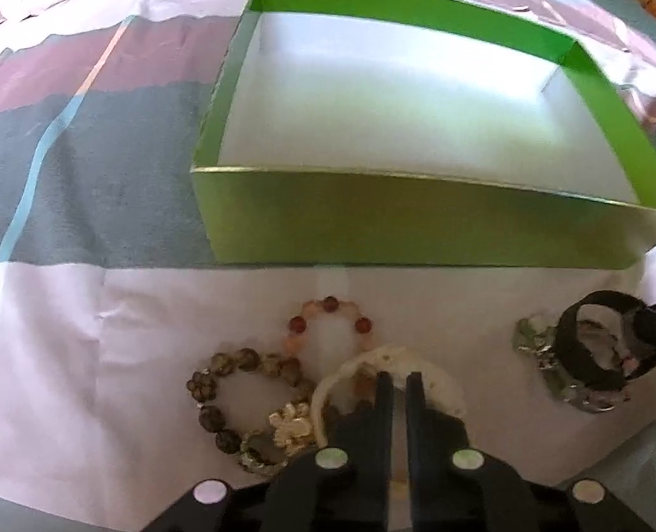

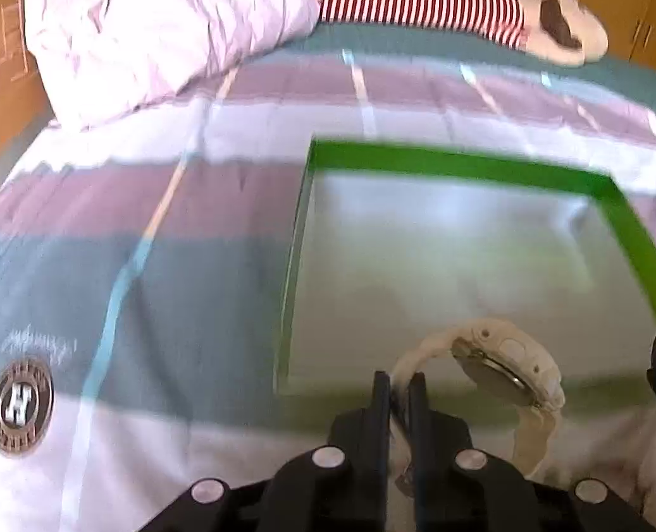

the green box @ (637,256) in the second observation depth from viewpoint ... 25.0cm
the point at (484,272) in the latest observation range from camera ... 30.2cm
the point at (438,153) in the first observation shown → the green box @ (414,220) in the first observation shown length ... 11.0cm
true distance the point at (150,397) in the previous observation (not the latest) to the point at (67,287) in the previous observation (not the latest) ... 8.1cm
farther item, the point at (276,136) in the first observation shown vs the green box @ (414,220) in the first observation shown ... The point at (276,136) in the first observation shown
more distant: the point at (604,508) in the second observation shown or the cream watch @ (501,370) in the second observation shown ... The cream watch @ (501,370) in the second observation shown
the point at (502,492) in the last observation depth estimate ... 6.2cm
